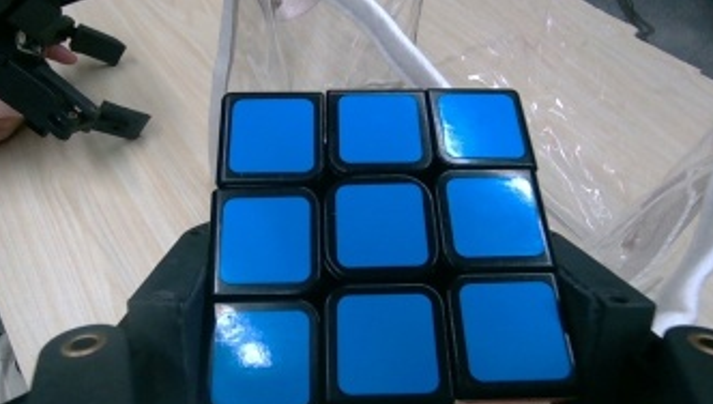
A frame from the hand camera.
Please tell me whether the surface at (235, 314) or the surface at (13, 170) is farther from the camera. surface at (13, 170)
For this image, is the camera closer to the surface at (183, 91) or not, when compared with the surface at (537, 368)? Nope
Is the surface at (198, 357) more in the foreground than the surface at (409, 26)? Yep
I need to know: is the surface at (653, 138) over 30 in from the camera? Nope
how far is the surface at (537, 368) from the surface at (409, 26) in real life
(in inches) 18
